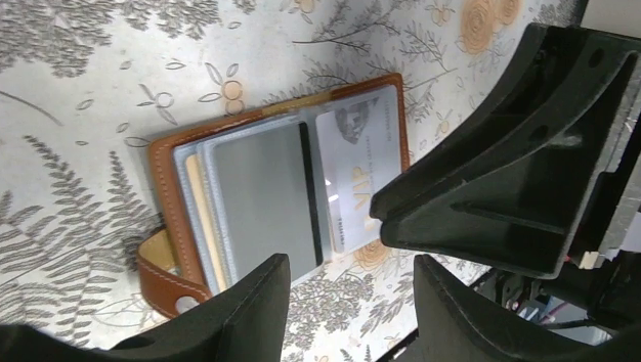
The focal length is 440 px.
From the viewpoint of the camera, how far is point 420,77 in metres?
0.287

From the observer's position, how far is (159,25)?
18.5cm

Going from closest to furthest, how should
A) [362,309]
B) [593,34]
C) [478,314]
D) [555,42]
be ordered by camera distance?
[478,314], [593,34], [555,42], [362,309]

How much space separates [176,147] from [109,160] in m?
0.026

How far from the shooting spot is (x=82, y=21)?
6.65 inches

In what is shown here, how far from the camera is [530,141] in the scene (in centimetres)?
16.7

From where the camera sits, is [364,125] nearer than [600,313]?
Yes

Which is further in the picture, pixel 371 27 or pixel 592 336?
pixel 592 336

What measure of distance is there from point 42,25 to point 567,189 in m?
0.207

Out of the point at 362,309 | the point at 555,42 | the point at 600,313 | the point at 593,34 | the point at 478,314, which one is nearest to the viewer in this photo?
the point at 478,314

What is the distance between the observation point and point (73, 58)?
17.0 cm

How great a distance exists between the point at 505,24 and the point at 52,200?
0.318 meters

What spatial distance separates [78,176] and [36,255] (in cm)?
3.4

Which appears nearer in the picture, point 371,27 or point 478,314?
point 478,314

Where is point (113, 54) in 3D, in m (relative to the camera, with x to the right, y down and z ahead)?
(-0.079, -0.048, 0.177)

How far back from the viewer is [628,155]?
0.539ft

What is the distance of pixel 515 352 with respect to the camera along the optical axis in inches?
2.36

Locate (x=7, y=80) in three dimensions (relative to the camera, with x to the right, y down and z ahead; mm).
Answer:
(-106, -34, 160)

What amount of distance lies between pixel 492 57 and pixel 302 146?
19.1 cm

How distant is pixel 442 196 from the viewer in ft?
0.603

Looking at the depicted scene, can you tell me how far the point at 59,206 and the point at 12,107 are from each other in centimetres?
3.9

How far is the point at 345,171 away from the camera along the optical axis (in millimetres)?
251

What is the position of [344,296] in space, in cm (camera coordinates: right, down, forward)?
(1.7, 7.9, 29.7)
